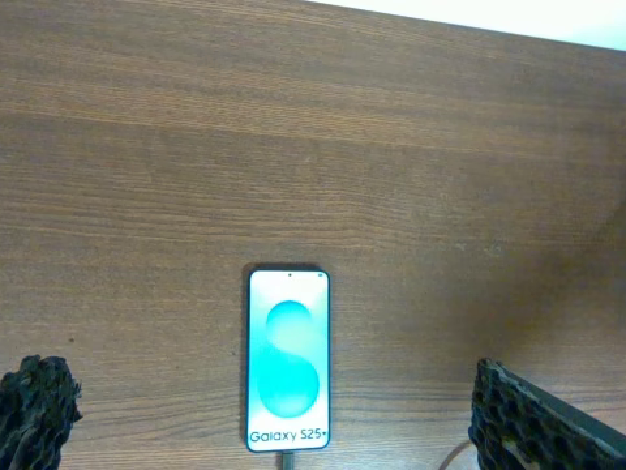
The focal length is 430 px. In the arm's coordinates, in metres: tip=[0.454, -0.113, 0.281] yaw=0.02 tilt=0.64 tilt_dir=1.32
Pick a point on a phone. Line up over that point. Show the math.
Phone: at (287, 402)
Spot straight below the gripper: (213, 324)
Offset right in the image ≈ 0.067 m
Offset up in the image ≈ -0.067 m
Image right, in the arm's axes = (cos(yaw), sin(yaw)) = (cos(0.02), sin(0.02)) = (1.000, 0.020)
Image up, in the arm's axes = (-sin(yaw), cos(yaw)) = (-0.020, 1.000)
Move = offset right * image right + offset up * image up = 0.067 * (1.000, 0.020) + (-0.067) * (-0.020, 1.000) = (0.068, -0.066) m
New position = tip + move = (0.454, -0.113) + (0.068, -0.066) = (0.522, -0.179) m
Length of the move = sqrt(0.068^2 + (-0.066)^2) = 0.095 m
Lined up already (within 0.02 m)? 0.095 >= 0.02, so no
